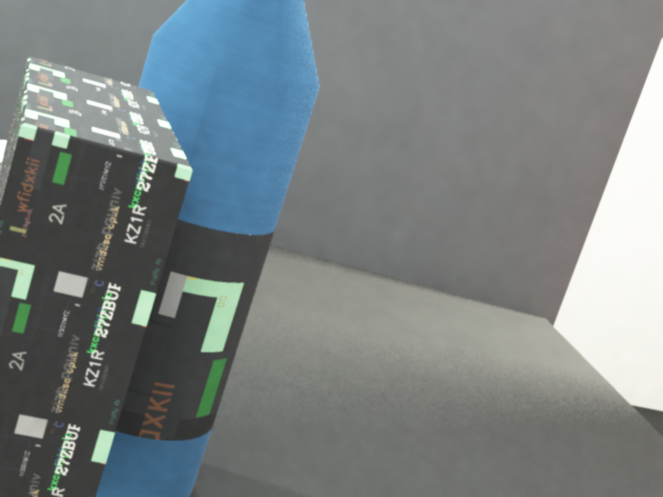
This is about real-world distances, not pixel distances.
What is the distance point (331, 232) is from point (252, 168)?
70.2 centimetres

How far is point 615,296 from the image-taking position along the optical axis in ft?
12.048

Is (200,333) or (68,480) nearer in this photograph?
(68,480)

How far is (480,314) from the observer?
1.262 metres

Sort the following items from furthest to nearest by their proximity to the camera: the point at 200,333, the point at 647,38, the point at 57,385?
the point at 647,38
the point at 200,333
the point at 57,385

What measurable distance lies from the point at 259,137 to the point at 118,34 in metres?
0.660

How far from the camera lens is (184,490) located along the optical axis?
63.1 centimetres

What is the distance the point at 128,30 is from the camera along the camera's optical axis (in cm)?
118.4

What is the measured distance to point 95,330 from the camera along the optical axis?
41.2cm

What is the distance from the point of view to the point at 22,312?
0.404m

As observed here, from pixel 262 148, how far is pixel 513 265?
784 mm

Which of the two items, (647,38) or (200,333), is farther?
(647,38)

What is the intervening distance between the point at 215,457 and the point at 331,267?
22.03 inches

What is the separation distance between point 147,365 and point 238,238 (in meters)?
0.079

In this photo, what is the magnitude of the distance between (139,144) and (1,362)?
8.9 centimetres

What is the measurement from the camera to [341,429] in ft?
2.672

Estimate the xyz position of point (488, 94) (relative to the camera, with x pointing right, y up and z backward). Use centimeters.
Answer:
(16.8, 16.4, -125.9)

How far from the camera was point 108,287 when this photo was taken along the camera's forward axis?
0.408 meters

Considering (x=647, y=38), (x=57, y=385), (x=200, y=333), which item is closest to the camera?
(x=57, y=385)

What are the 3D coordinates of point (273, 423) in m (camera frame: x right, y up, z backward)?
(-0.039, -0.117, -0.785)

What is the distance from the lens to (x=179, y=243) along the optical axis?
57.4 centimetres

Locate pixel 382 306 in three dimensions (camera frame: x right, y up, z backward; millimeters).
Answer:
(50, -57, -1167)

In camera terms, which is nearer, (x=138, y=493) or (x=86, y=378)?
(x=86, y=378)
